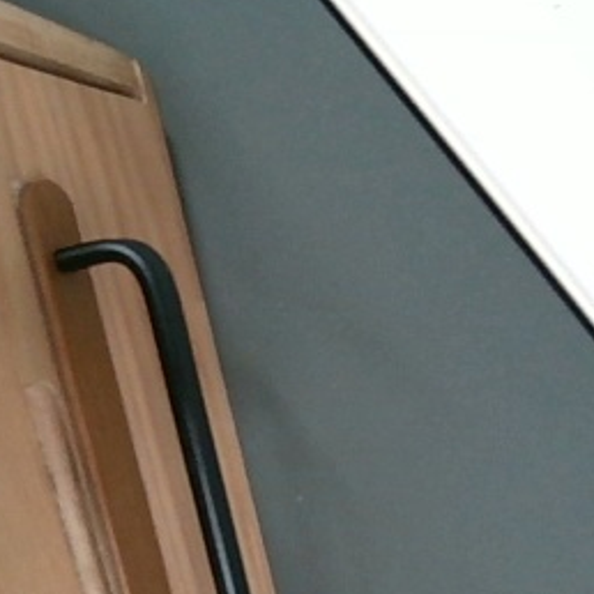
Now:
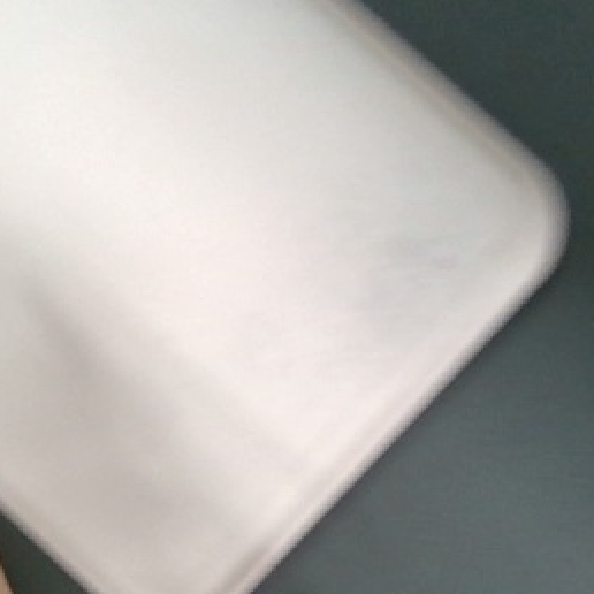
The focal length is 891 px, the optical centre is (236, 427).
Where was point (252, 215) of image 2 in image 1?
out of view
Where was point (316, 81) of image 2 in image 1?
out of view
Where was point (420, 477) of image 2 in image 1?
out of view
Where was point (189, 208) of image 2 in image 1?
out of view
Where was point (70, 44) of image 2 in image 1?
out of view
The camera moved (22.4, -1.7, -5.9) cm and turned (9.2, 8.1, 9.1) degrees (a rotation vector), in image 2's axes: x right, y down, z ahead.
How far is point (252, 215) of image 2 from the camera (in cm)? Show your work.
Match in image 1: out of view, so can't triangulate
Estimated depth ≈ 40.0 cm
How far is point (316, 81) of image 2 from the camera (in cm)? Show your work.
Match in image 1: out of view, so can't triangulate
Estimated depth ≈ 39.0 cm
